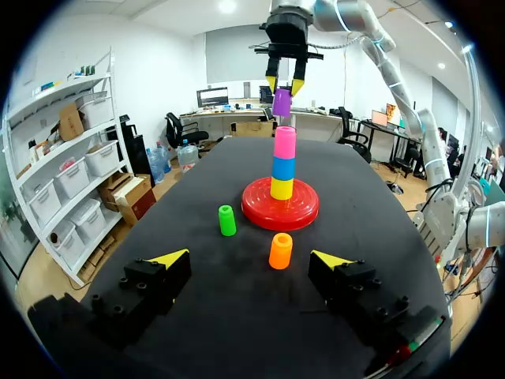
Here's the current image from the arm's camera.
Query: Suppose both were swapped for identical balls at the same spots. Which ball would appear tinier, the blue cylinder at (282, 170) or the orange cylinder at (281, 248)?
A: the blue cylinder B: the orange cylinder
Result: A
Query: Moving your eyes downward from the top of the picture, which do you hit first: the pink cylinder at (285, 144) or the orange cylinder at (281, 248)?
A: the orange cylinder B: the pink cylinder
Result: B
